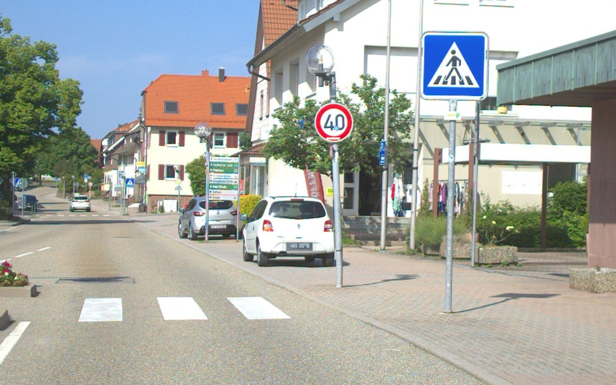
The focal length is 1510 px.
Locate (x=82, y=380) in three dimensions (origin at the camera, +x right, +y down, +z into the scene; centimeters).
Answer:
(-182, 150, 1212)

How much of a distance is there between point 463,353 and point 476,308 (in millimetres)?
5644

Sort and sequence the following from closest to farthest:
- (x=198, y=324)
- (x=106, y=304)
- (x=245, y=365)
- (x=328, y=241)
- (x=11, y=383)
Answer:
(x=11, y=383) → (x=245, y=365) → (x=198, y=324) → (x=106, y=304) → (x=328, y=241)

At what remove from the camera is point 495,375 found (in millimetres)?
12299

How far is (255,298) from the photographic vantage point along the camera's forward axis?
70.7ft

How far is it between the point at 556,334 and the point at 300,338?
2696 millimetres

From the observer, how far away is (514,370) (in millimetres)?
12701

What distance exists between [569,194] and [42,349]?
106 feet

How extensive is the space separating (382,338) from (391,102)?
26558mm

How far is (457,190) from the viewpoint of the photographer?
4680 centimetres

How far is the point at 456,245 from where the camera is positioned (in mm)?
34499

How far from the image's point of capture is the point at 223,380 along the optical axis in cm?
1224

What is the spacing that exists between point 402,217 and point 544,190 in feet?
15.1

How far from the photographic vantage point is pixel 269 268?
3029 centimetres

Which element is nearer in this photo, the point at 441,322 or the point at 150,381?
the point at 150,381

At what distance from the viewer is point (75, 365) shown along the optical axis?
1323 centimetres

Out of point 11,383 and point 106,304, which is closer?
point 11,383

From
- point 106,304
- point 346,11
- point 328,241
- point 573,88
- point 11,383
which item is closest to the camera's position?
point 11,383

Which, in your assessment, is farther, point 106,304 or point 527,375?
point 106,304

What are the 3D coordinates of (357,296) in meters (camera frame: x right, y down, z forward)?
(0.73, 1.51, 22.06)

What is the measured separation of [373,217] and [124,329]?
1214 inches

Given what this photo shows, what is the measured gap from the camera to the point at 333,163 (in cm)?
4129

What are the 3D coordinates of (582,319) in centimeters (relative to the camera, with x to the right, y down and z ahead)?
(322, 148, 1772)
